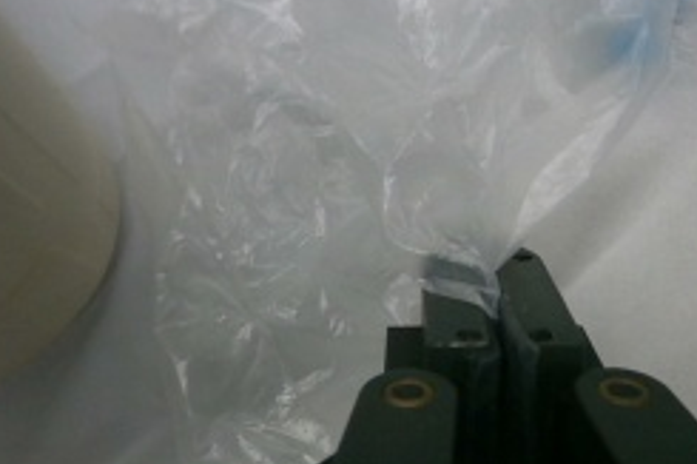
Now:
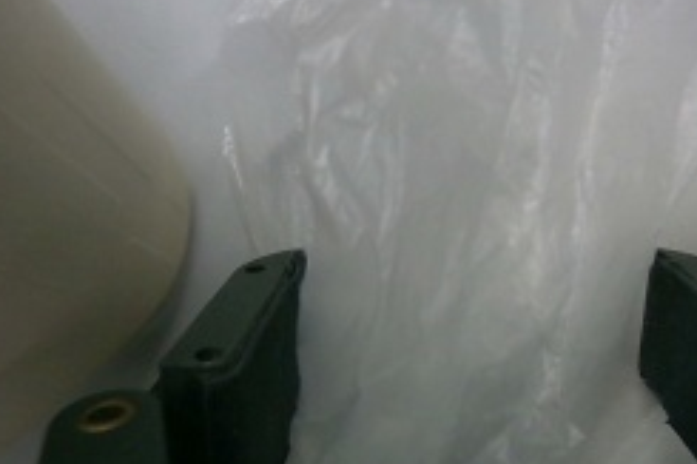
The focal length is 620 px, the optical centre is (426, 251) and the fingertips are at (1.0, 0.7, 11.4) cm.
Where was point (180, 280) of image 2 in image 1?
[105, 285]
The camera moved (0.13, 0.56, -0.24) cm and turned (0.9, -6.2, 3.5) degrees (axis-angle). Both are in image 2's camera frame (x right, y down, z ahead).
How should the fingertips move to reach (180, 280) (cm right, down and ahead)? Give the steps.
In image 1: (105, 285)
Lens distortion: small
With the camera's turn undone = (105, 285) rotated by (-0.9, 6.2, -3.5) degrees = (188, 310)
Shift in y = 310 - 280 = 30 px
Pixels from centre = 310 - 251 = 59 px
Depth = (focal length * move down - pixels from centre * move ahead) / shift = (620 * 0.56 - 59 * (-0.24)) / 30 = (347.2 - (-14.16)) / 30 = 361.36 / 30 = 12.0 cm
Right of the camera = (x - centre x) * depth / focal length = (180 - 426) * 12.0 / 620 = -4.8 cm
Down from the camera = (y - centre y) * depth / focal length = (280 - 251) * 12.0 / 620 = 0.6 cm
From the fingertips = (right, down, depth) - fingertips = (-4.8, 0.6, 12.0) - (1.0, 0.7, 11.4) = (-5.8, -0.1, 0.6) cm
Is that point where the fingertips would close? no
